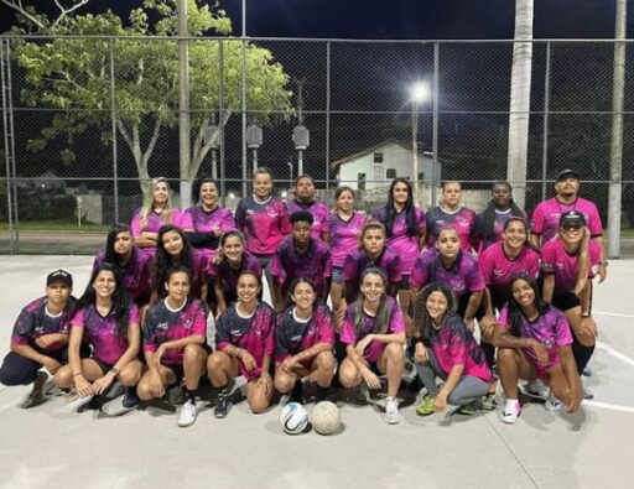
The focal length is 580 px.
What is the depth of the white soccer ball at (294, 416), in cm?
355.9
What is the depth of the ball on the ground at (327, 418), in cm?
352.1
